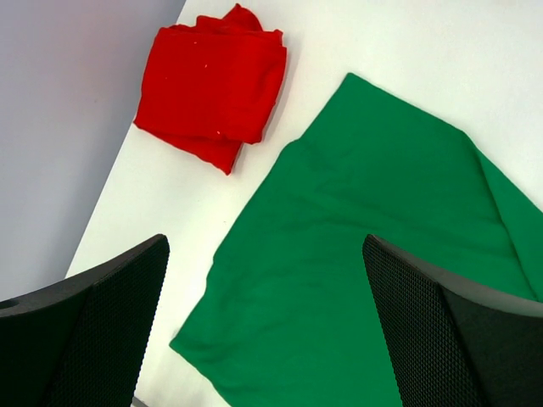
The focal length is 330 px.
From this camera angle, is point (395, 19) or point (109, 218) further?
point (109, 218)

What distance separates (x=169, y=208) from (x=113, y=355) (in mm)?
430

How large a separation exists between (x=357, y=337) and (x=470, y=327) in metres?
0.361

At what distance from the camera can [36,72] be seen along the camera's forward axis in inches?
16.98

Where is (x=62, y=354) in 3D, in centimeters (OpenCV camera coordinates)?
(-4.8, 3.4, 7.5)

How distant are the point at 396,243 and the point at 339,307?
0.106 m

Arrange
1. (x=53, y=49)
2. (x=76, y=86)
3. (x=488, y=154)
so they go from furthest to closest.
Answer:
(x=76, y=86) → (x=53, y=49) → (x=488, y=154)

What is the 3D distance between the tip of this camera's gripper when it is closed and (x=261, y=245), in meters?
0.312

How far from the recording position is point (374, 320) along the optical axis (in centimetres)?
40.1

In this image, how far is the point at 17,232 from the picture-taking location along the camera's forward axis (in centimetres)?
48.9

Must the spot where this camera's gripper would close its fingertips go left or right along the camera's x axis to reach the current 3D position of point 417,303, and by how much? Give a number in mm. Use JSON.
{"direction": "right", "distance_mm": 48}

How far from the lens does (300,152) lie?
1.511 ft

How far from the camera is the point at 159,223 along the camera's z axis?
0.514 m

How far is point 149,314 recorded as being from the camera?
5.08 inches

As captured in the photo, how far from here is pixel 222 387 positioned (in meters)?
0.445

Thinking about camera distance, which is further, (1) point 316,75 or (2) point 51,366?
(1) point 316,75

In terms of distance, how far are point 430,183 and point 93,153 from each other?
1.688 ft

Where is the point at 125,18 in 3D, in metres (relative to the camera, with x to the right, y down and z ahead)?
(-0.227, -0.289, 0.509)

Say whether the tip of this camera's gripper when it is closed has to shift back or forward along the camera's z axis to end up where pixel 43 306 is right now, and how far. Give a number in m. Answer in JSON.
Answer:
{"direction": "back", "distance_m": 0.075}

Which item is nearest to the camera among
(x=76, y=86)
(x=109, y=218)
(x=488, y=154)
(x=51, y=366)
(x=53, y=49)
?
(x=51, y=366)

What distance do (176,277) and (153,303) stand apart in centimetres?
37.7

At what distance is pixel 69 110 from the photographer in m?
0.488

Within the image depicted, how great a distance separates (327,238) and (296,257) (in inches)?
1.91

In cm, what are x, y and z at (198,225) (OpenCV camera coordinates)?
(-11.0, 2.9, 49.4)

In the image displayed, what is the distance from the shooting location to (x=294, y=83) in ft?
1.576

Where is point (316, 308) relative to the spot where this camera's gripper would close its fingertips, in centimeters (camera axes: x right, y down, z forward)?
(6.0, 11.3, 27.6)
